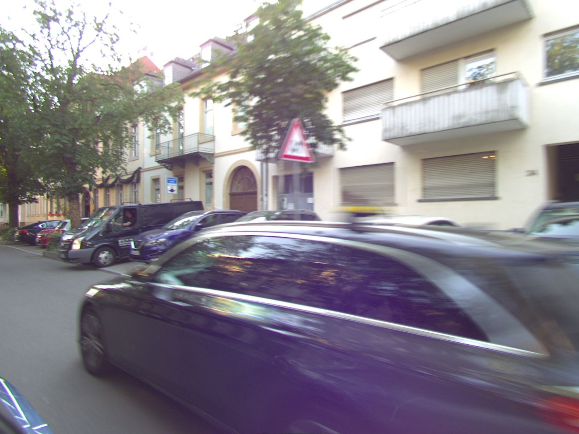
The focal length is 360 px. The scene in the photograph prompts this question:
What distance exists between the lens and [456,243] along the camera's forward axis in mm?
1518

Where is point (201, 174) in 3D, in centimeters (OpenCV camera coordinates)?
(-475, -220, 1953)

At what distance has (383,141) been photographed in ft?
35.2

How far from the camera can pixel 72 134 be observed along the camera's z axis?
14.8m

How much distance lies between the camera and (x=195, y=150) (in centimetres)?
1979

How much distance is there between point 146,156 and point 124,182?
3118 millimetres

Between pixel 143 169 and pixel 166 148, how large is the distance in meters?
3.19

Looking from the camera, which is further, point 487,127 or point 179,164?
point 179,164

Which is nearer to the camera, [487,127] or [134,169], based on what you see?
[487,127]

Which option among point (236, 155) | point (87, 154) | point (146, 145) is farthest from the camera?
point (146, 145)

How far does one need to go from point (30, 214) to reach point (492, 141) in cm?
5128

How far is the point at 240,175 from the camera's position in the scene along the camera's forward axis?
61.5 feet

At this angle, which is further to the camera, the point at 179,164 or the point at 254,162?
the point at 179,164

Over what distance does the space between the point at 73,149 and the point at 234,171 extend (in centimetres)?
674

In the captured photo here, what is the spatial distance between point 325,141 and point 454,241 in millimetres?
6984

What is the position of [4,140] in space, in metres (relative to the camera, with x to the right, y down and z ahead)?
(-16.47, -4.29, 21.22)

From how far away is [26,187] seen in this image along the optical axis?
75.1 ft

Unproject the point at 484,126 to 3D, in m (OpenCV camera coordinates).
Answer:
(4.92, -2.23, 9.02)

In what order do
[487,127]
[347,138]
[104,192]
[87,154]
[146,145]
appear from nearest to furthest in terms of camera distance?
[347,138]
[487,127]
[87,154]
[146,145]
[104,192]

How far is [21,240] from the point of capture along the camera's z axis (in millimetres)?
20420

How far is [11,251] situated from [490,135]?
922 inches

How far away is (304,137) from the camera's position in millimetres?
6463

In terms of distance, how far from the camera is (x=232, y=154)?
17.6m
